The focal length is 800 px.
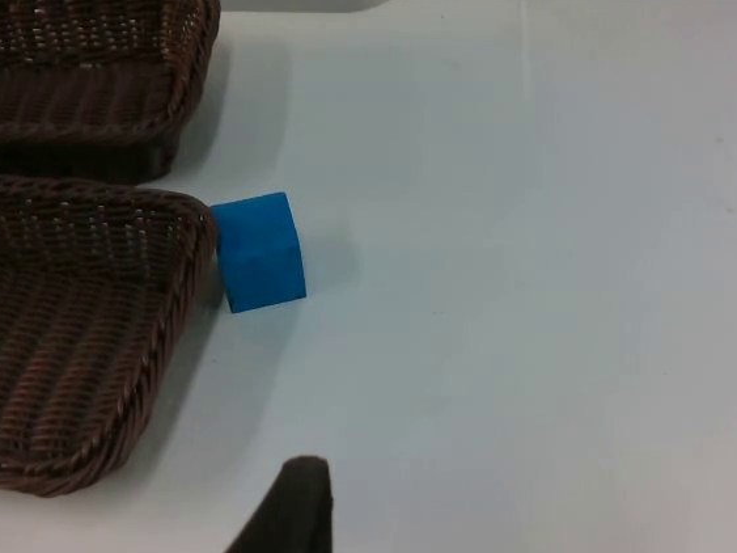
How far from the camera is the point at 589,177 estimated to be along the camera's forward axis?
0.57 metres

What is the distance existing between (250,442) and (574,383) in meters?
0.19

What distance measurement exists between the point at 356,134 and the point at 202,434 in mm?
273

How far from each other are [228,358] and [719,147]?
1.258ft

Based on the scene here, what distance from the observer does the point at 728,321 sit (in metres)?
0.48

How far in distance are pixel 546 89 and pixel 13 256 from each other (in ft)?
1.35

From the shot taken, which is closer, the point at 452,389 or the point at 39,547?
the point at 39,547

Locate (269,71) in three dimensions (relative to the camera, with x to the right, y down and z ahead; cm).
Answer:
(-8.3, -17.1, 67.1)

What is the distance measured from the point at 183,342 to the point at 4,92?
0.963 ft

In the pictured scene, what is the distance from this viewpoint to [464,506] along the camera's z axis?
0.41 m

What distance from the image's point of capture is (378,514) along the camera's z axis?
0.41 m

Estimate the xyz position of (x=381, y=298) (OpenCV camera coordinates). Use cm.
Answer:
(0.8, 1.4, 50.5)

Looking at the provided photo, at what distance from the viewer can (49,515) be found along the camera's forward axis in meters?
0.41

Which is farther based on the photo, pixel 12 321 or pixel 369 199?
pixel 369 199

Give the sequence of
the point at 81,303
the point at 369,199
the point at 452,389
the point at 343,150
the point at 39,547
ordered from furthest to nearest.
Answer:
the point at 343,150 > the point at 369,199 > the point at 81,303 > the point at 452,389 > the point at 39,547

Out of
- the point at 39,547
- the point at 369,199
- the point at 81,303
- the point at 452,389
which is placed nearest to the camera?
the point at 39,547

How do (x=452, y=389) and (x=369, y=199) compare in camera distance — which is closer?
(x=452, y=389)

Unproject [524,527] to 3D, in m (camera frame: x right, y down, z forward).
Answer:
(0.078, 0.127, 0.402)

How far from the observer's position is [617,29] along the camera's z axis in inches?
27.27

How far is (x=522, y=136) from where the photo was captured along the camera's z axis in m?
0.60

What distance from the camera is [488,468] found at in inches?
16.69

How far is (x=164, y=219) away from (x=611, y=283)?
0.28 metres

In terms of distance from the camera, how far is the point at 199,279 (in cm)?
44.2
